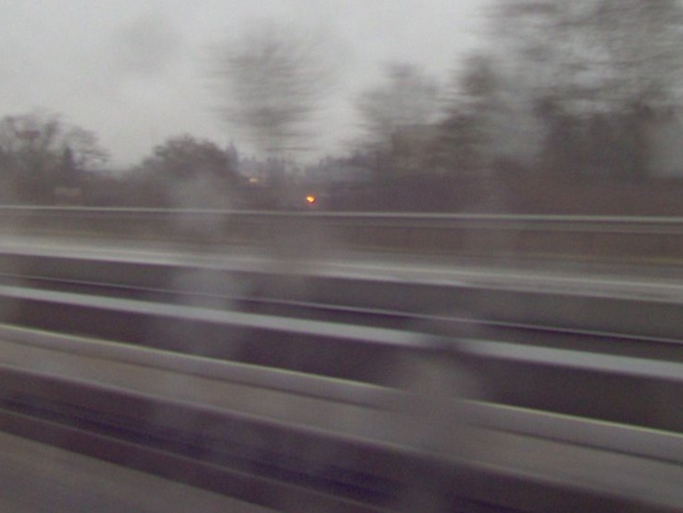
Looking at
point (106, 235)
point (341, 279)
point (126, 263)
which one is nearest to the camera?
point (341, 279)

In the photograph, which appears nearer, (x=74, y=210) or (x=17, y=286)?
(x=17, y=286)

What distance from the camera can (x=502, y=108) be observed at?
39691 millimetres

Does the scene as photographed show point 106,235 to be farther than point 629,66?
No

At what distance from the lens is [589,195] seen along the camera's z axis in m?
23.0

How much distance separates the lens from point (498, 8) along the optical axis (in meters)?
39.6

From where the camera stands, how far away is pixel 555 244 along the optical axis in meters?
18.9

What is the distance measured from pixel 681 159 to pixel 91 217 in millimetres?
26338

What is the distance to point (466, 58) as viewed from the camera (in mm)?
43638

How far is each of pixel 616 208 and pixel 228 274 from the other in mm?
17663

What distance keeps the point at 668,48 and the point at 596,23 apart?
10.8ft

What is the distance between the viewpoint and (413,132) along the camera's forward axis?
44475 millimetres

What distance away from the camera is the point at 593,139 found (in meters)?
42.8

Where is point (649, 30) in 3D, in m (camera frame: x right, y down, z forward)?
(11.23, -8.07, 36.07)

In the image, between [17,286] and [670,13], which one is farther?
[670,13]

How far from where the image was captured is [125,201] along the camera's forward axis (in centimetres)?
3112

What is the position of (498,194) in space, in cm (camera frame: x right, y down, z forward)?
(362, -141, 2297)

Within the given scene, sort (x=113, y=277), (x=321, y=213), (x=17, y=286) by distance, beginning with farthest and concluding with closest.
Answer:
(x=321, y=213) → (x=113, y=277) → (x=17, y=286)

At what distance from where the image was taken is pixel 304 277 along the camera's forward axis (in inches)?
199

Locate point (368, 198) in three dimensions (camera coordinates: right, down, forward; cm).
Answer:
(66, -145, 2492)

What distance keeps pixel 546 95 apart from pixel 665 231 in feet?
74.8

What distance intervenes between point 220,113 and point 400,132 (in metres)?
16.5

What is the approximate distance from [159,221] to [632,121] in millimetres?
21047
